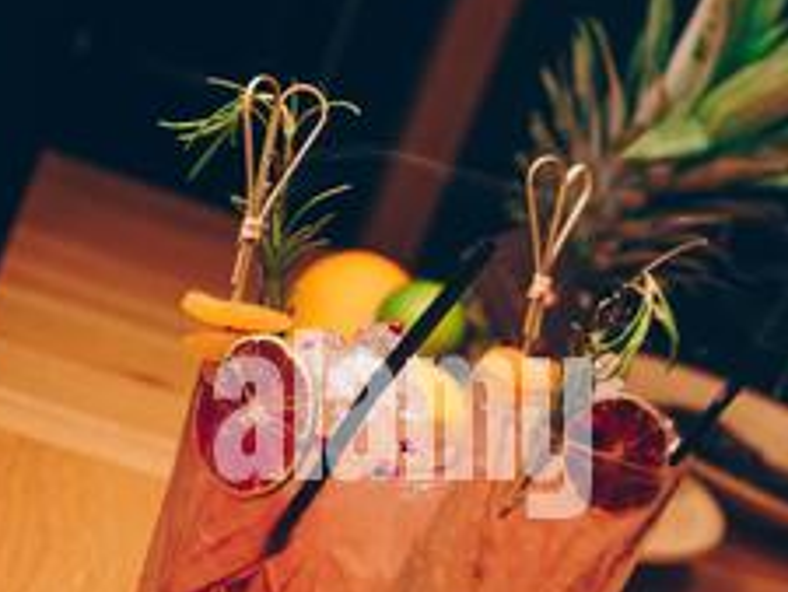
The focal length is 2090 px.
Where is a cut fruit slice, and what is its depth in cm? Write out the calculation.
Pixel: (253, 415)
Opposite edges: (246, 495), (264, 338)
Apparent span = sqrt((264 - 246)**2 + (495 - 338)**2) = 158 px
True span ~ 4.8 cm
Depth = focal length * true span / apparent span = 2090 * 4.8 / 158 = 63.5 cm
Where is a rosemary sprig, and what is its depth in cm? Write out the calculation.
Pixel: (288, 211)
Opposite edges: (218, 78), (285, 303)
Apparent span = sqrt((285 - 218)**2 + (303 - 78)**2) = 235 px
True span ~ 7.3 cm
Depth = focal length * true span / apparent span = 2090 * 7.3 / 235 = 64.9 cm
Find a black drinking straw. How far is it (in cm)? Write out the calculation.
Pixel: (379, 387)
Opposite edges: (267, 555), (488, 239)
Apparent span = sqrt((488 - 267)**2 + (555 - 239)**2) = 386 px
True span ~ 11.0 cm
Depth = focal length * true span / apparent span = 2090 * 11.0 / 386 = 59.6 cm
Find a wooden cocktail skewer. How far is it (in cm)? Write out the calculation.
Pixel: (271, 159)
Opposite edges: (232, 299), (292, 85)
Apparent span = sqrt((292 - 232)**2 + (299 - 85)**2) = 222 px
True span ~ 6.7 cm
Depth = focal length * true span / apparent span = 2090 * 6.7 / 222 = 63.1 cm
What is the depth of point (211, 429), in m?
0.64
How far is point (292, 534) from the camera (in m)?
0.65
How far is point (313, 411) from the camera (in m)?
0.62
